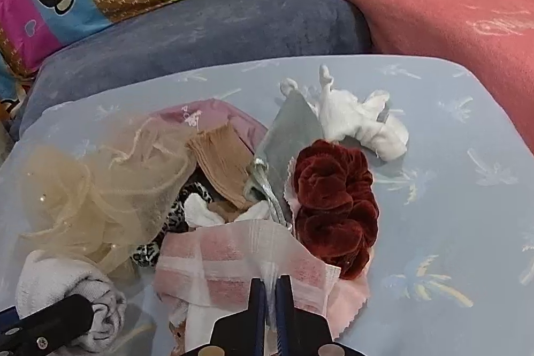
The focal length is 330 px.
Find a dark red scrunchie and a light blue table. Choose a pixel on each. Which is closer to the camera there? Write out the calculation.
Dark red scrunchie: at (334, 198), depth: about 16.8 cm
Light blue table: at (473, 225), depth: about 20.3 cm
Depths: 16.8 < 20.3
Closer: dark red scrunchie
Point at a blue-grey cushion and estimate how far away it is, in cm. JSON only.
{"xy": [190, 32], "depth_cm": 56.2}
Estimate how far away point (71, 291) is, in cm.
13.3
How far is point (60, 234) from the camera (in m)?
0.175
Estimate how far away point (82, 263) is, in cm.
14.4
